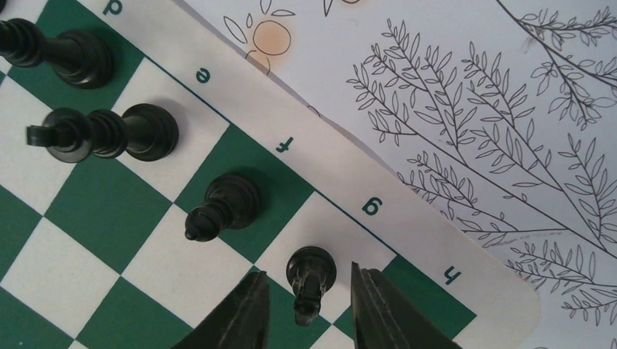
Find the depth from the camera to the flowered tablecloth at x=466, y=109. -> About 10 cm.
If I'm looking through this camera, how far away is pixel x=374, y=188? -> About 11 cm.
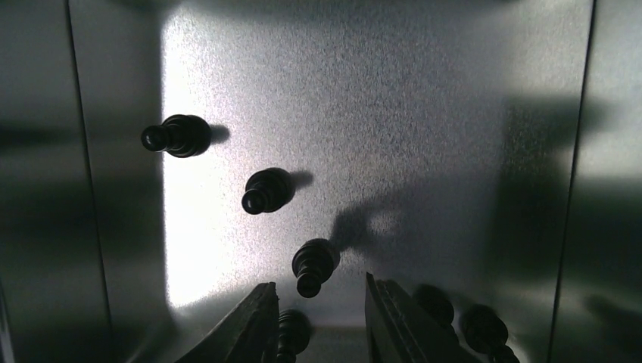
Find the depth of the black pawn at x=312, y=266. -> About 12 cm.
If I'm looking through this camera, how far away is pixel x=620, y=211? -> About 12 cm.
